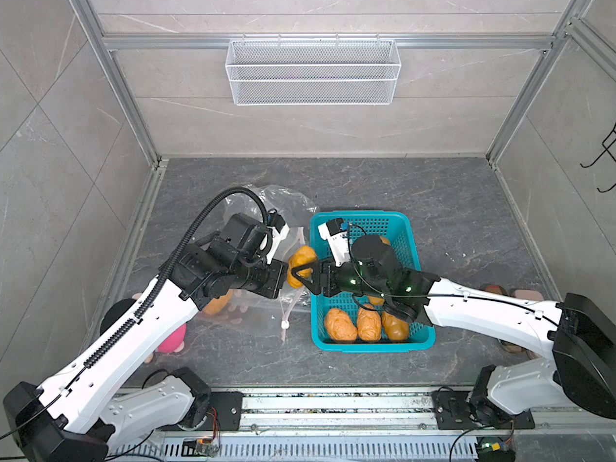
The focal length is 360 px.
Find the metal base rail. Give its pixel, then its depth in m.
(275, 425), 0.743 m
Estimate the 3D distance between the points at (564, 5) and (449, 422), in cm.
100.8
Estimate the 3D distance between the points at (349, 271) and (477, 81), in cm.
73.5
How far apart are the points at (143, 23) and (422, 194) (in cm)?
93.3
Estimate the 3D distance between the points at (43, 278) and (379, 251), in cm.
71.4
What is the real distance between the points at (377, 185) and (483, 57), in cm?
47.5
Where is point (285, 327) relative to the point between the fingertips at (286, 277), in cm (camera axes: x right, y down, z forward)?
0.0, 9.9, -1.1
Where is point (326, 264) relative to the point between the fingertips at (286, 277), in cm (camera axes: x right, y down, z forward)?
8.0, -3.7, -5.6
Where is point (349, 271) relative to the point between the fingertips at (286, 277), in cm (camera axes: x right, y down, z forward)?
12.4, -2.5, -5.3
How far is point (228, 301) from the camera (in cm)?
87.4
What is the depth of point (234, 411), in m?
0.746
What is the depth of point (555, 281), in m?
0.993
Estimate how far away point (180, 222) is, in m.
1.068
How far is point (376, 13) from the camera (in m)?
0.898
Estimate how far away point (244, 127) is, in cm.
117.6
